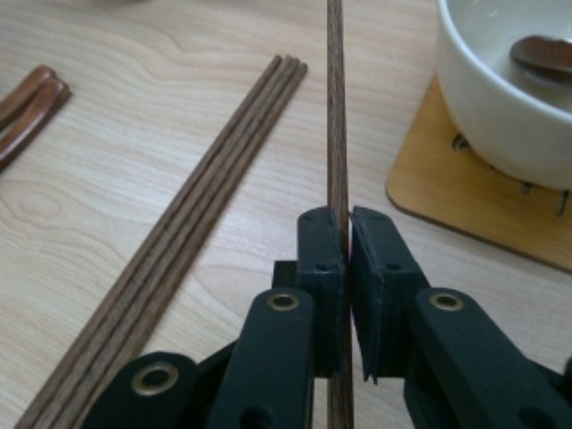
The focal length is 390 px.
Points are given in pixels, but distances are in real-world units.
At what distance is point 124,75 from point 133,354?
0.537 ft

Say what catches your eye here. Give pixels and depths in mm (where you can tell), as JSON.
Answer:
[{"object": "white bowl", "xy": [546, 108], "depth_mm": 105}, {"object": "single dark wooden chopstick", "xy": [336, 108]}, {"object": "wooden coaster", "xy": [555, 233], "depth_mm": 155}]

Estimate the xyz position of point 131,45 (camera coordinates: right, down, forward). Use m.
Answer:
(-0.097, -0.106, 0.248)

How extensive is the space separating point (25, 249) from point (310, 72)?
171 millimetres

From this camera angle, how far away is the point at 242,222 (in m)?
0.183

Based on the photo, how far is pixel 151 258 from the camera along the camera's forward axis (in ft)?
0.576

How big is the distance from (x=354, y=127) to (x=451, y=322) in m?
0.148

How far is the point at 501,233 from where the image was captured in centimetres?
15.8

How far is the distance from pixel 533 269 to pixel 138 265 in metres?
0.168

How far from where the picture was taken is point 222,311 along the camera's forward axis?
0.165 m

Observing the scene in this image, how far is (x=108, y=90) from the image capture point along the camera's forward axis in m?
0.234

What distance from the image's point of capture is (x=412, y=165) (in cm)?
17.9

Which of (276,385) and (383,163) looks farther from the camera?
(383,163)

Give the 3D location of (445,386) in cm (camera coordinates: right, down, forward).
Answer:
(2.4, 2.5, 5.6)

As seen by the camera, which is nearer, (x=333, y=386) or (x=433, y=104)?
(x=333, y=386)

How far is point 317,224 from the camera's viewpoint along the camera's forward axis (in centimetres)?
9.4

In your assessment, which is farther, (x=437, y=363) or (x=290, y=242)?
(x=290, y=242)

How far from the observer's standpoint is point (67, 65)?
0.249m
